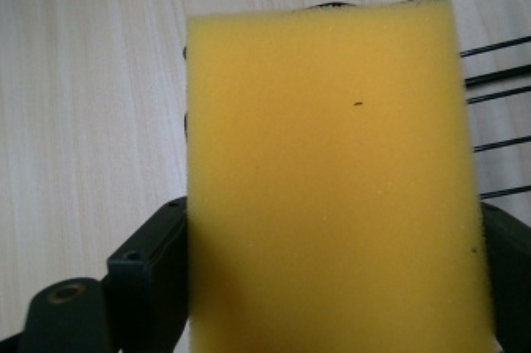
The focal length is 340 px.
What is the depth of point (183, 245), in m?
0.077
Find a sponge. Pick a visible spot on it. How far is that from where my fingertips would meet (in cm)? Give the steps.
Where the fingertips would meet: pixel (319, 208), depth ≈ 11.2 cm
Sponge: pixel (330, 196), depth ≈ 7.5 cm
Ahead = object depth - fingertip depth = 7.5 - 11.2 = -3.7 cm
Right of the fingertips ≈ -0.1 cm
Down from the fingertips ≈ -0.5 cm
Straight-line distance = sqrt(ahead^2 + right^2 + down^2) = sqrt((-3.7)^2 + (-0.1)^2 + (-0.5)^2) = 3.7 cm
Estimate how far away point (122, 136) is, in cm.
18.6
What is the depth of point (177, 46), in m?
0.186
